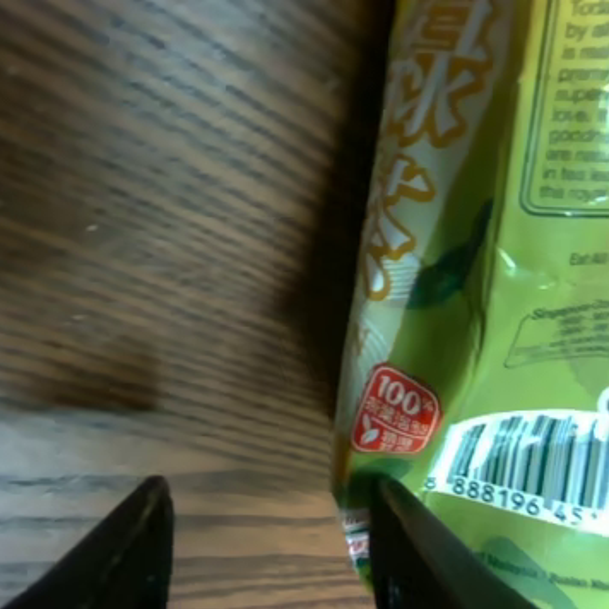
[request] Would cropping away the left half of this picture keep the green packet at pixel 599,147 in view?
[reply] Yes.
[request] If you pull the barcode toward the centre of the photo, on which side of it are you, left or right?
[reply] Left.
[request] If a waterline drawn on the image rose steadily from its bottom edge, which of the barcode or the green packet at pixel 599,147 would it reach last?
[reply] The green packet.
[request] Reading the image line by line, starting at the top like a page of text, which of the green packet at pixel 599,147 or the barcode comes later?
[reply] The barcode.
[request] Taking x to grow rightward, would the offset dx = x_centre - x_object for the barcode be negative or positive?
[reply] Negative.
